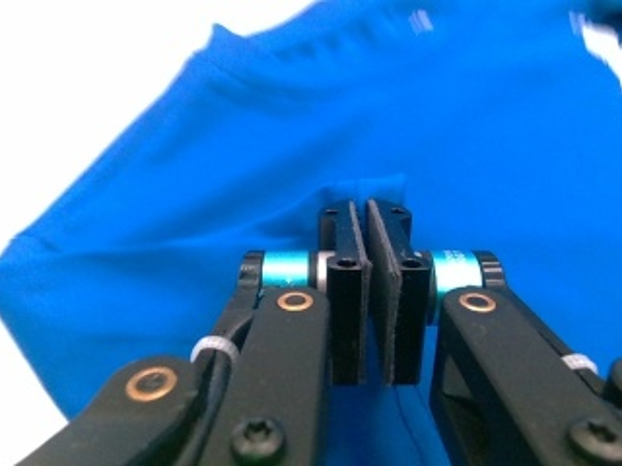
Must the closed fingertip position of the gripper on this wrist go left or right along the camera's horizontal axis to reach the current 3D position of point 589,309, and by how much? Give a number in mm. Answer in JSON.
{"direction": "right", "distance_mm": 55}

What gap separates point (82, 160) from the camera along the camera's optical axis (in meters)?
0.136

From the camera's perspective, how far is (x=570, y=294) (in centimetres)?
10.4

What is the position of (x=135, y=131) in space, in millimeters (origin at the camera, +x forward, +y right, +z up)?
(141, -58, 34)

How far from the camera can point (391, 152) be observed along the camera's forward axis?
122 millimetres

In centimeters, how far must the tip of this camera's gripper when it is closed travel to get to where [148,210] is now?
6.0

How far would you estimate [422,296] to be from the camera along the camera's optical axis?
80 millimetres

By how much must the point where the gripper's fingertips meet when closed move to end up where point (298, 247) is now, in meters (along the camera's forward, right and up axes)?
(-0.008, -0.016, 0.003)

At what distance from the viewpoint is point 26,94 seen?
0.150 meters

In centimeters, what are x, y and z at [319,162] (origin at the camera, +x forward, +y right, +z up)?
(12.0, 0.3, 2.0)

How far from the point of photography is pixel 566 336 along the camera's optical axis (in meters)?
0.093

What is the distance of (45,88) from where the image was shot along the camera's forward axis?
15.2 cm

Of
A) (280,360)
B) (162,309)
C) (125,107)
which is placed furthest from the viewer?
(125,107)

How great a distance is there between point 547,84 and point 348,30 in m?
0.074

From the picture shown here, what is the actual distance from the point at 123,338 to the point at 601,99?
0.540ft

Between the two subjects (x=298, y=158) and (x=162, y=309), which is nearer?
(x=162, y=309)

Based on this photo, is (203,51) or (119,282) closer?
(119,282)

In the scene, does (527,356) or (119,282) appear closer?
(527,356)

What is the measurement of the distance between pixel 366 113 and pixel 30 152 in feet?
0.360

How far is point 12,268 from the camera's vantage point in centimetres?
11.4

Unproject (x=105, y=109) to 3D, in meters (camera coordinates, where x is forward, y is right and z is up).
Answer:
(0.146, -0.071, 0.043)

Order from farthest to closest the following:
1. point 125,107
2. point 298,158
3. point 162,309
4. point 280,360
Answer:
point 125,107 > point 298,158 > point 162,309 > point 280,360

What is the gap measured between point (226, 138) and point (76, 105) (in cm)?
5.6

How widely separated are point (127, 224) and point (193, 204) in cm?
2.0

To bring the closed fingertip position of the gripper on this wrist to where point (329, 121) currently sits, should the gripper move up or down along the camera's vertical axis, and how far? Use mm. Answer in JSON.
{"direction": "up", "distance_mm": 41}

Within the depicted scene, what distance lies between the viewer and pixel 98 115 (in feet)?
0.476
